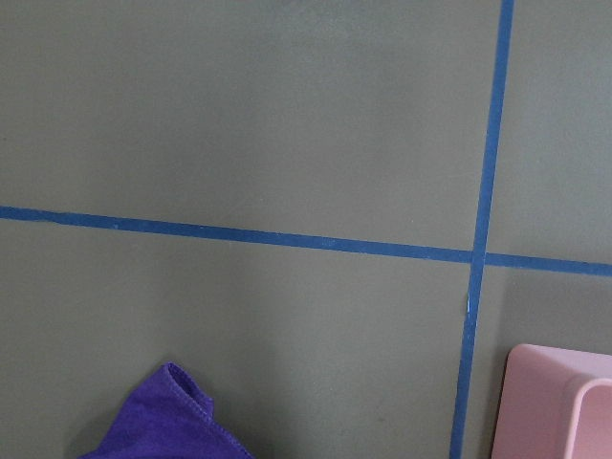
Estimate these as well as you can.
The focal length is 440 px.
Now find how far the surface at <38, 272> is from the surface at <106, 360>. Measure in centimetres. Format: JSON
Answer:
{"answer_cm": 8.8}
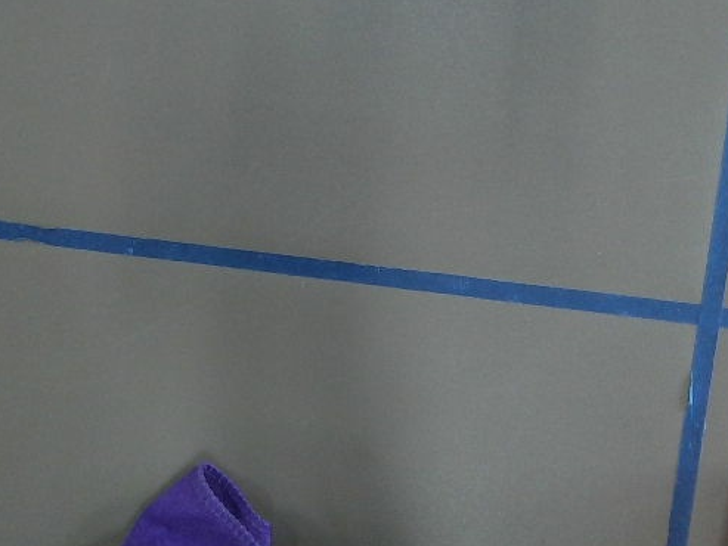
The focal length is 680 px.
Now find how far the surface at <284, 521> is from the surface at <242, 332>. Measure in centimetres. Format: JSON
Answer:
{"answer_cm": 10.0}
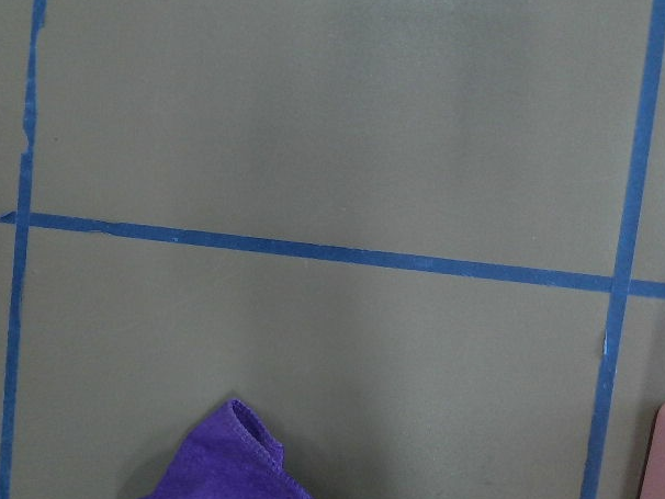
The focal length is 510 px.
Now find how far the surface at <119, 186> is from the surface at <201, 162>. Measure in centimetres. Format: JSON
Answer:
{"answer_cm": 6.0}
